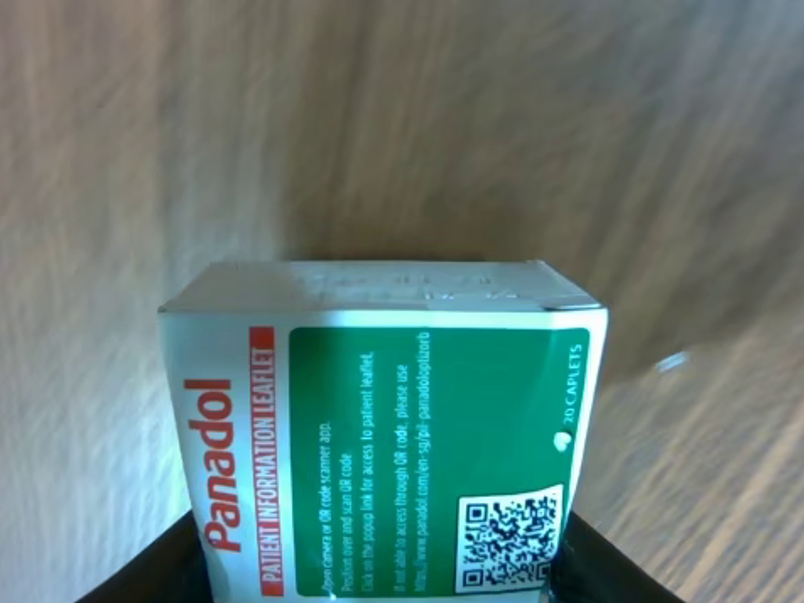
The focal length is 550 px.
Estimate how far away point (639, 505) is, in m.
0.11
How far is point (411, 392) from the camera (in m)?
0.06
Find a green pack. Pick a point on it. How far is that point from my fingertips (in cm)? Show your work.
Where the fingertips would meet: at (392, 503), depth ≈ 9.5 cm
Green pack: at (382, 380), depth ≈ 6.0 cm
Forward = object depth − fingertip depth = 6.0 − 9.5 = -3.5 cm
Right of the fingertips ≈ -0.1 cm
Down from the fingertips ≈ -2.6 cm
Straight-line distance = √(forward² + right² + down²) = √((-3.5)² + (-0.1)² + (-2.6)²) = 4.4 cm
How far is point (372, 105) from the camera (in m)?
0.08
